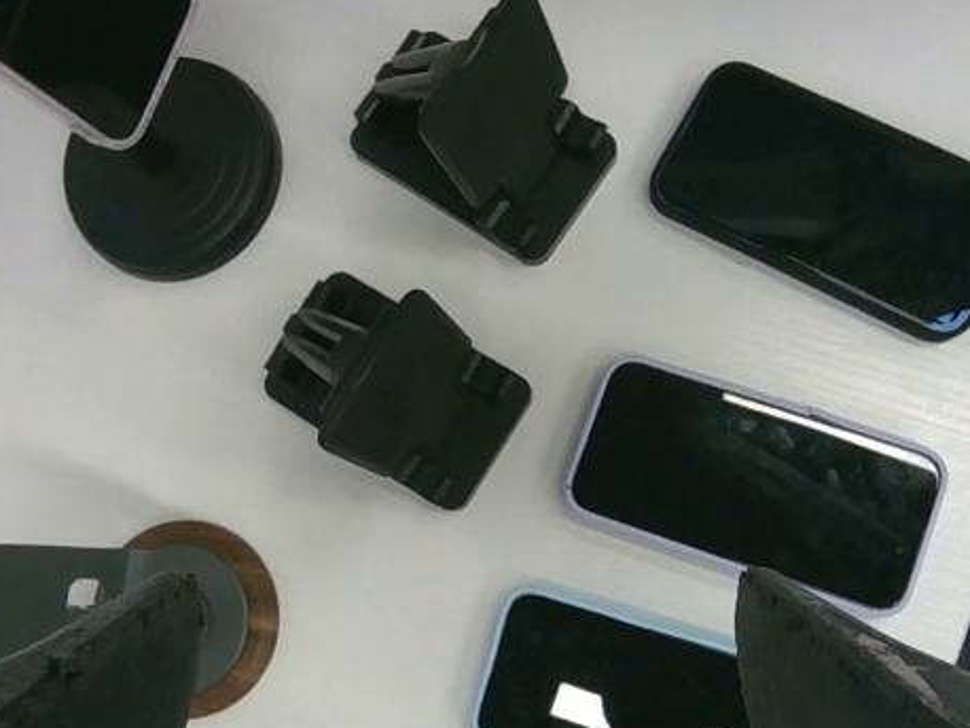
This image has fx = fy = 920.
- With pixel columns counted from the left edge, is the copper-rimmed disc's column minus the centre column negative or positive?
- negative
- Does the right half of the photo contain less or more of the copper-rimmed disc than the left half?
- less
